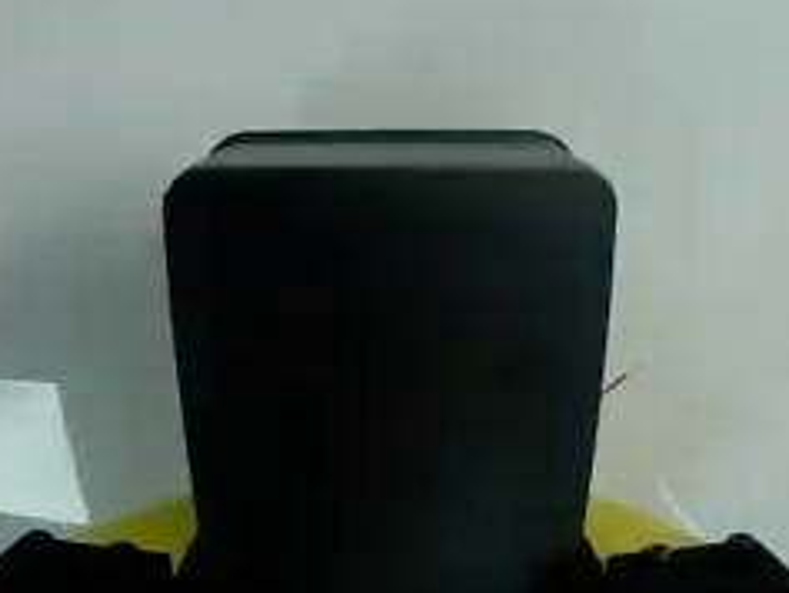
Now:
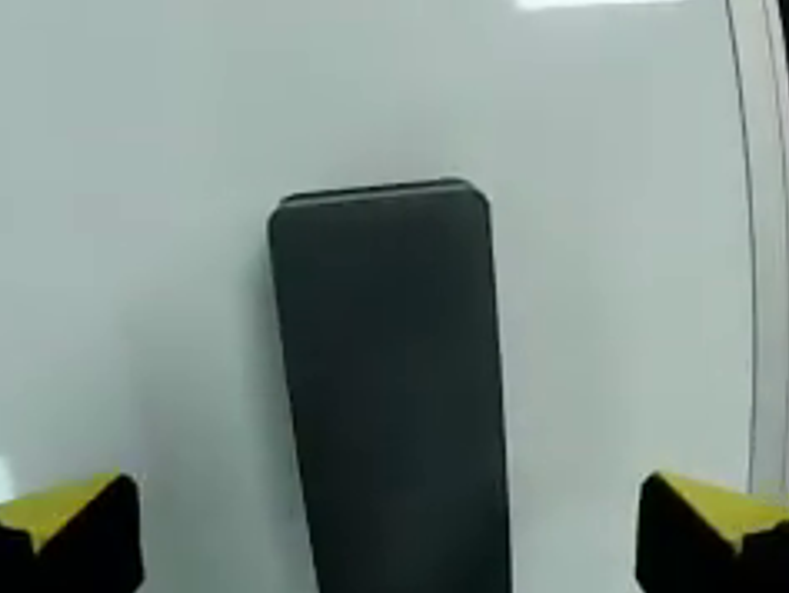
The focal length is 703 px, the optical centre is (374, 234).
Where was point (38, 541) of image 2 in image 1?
on the gripper
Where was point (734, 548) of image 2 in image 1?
on the gripper
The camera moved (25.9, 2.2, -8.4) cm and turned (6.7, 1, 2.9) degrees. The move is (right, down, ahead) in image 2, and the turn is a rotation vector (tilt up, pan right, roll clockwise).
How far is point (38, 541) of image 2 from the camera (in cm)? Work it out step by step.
Match in image 1: it moves with the camera, so can't triangulate
Depth by eye ~ 7.6 cm
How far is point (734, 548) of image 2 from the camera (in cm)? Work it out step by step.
Match in image 1: it moves with the camera, so can't triangulate
Depth by eye ~ 7.0 cm
